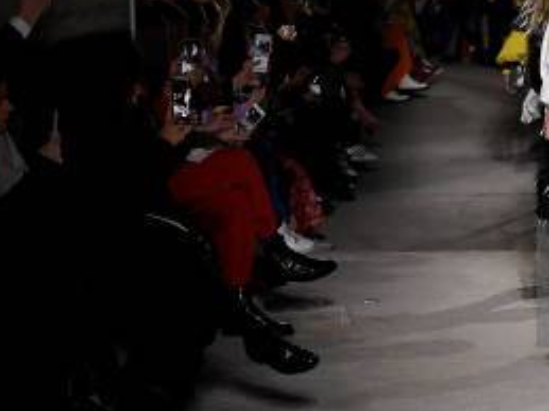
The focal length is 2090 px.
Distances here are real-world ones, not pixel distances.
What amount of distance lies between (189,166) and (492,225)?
3.56 m

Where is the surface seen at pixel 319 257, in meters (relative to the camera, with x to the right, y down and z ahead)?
(0.23, 0.26, 10.64)

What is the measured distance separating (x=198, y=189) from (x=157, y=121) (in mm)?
304

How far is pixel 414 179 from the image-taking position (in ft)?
42.7

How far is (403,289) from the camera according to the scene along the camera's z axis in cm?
974

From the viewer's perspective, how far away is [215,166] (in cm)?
825

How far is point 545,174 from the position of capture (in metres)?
10.00

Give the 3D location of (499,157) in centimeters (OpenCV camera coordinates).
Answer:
(146, -31, 1359)

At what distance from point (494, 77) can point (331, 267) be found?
8.98 metres

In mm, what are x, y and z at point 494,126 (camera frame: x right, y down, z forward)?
(1565, -564, 14831)

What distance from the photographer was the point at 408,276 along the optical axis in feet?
33.1

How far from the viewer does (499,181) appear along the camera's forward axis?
12.8 meters

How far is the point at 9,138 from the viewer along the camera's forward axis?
7.30 m

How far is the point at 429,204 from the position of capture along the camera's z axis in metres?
12.1

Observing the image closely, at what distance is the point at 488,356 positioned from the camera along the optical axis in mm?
8246

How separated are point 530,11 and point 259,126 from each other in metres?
1.50

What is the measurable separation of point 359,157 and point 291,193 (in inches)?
114
